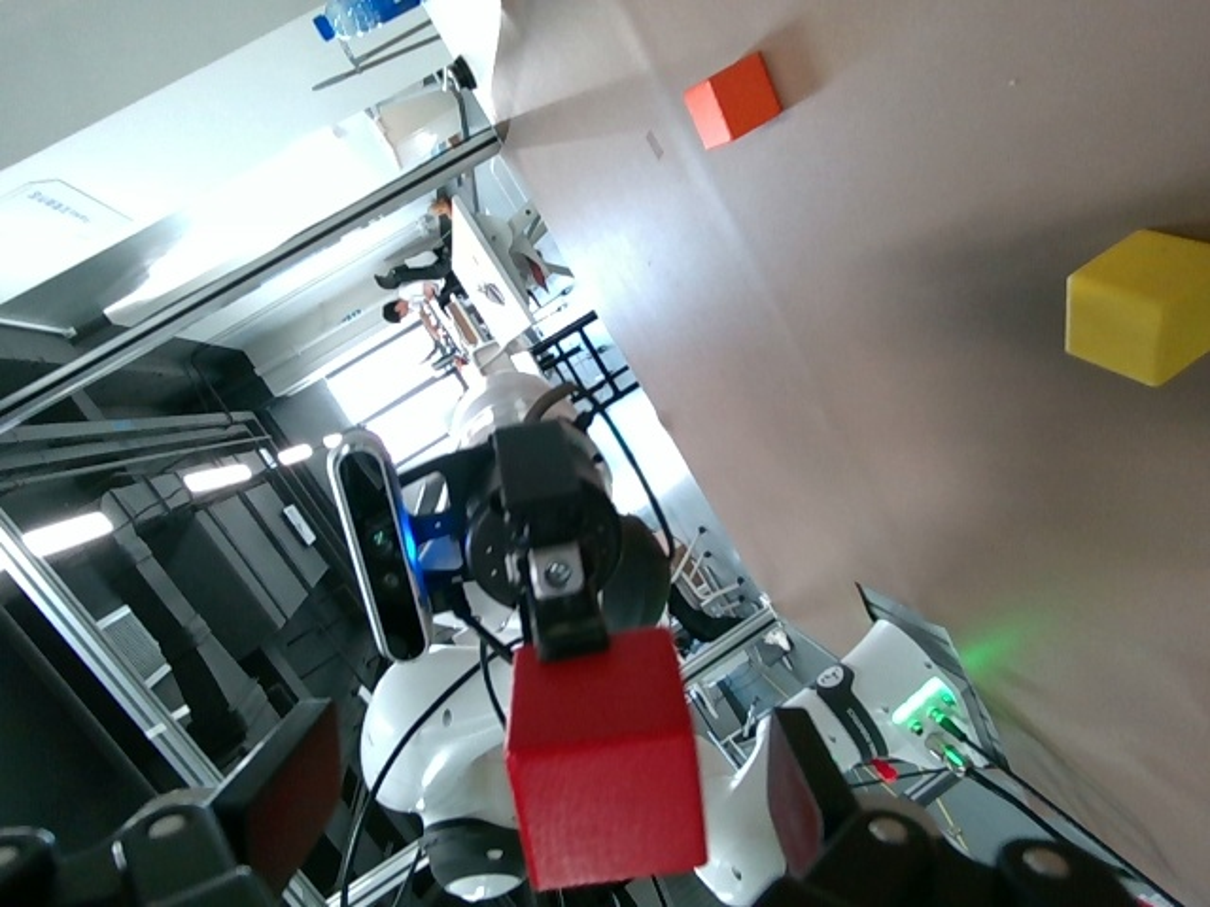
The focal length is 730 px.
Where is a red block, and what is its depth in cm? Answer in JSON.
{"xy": [598, 751], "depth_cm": 28.4}
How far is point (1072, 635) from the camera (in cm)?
60.1
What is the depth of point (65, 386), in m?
1.31
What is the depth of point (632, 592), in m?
0.46
